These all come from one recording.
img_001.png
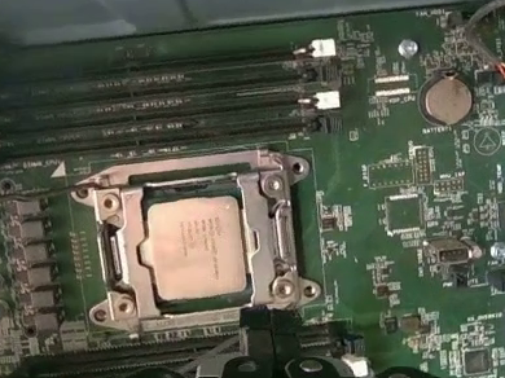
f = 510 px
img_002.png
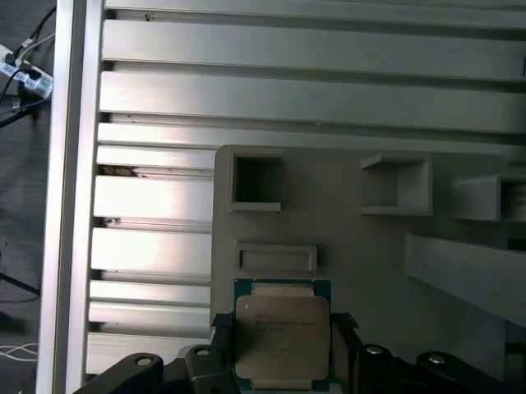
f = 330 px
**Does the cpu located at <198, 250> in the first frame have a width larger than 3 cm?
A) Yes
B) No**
A

